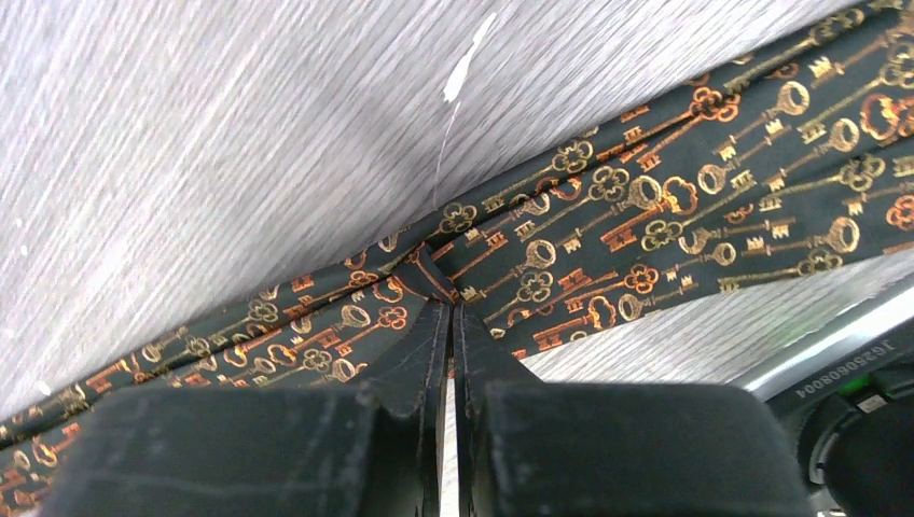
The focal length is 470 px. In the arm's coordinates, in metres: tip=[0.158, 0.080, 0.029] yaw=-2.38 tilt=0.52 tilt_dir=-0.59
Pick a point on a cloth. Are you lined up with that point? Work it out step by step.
Cloth: pixel (737, 189)
Going straight down, the gripper lands at: (455, 296)
Error right in the picture: about 0.085 m
Error up in the picture: about 0.040 m
Picture right, in the arm's axes = (cos(yaw), sin(yaw)) = (cos(-2.38), sin(-2.38)) = (-0.724, -0.690)
Picture up, in the arm's axes = (-sin(yaw), cos(yaw)) = (0.690, -0.724)
Move = error right * picture right + error up * picture up = 0.085 * (-0.724, -0.690) + 0.040 * (0.690, -0.724) = (-0.034, -0.088) m
New position = tip + move = (0.158, 0.080) + (-0.034, -0.088) = (0.124, -0.008) m
Distance to move = sqrt((-0.034)^2 + (-0.088)^2) = 0.094 m
Lined up (within 0.02 m)? 0.094 >= 0.02, so no
